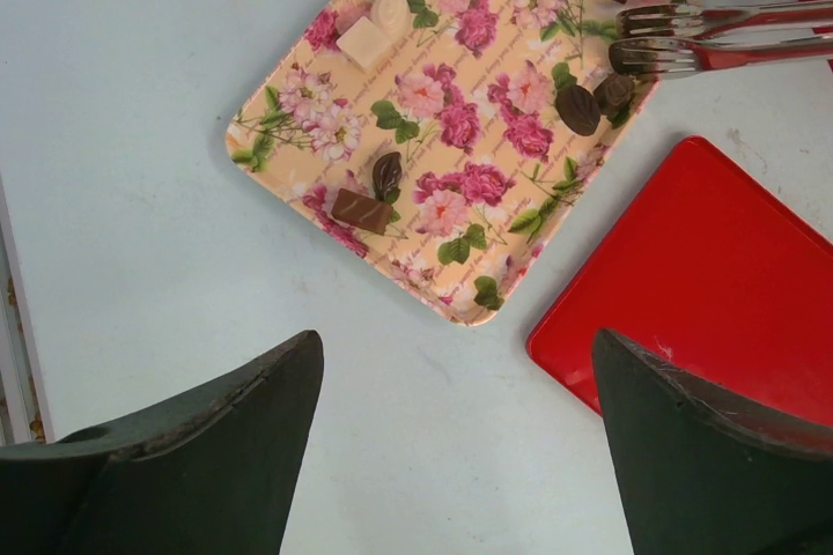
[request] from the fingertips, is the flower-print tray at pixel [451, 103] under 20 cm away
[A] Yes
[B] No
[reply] [B] No
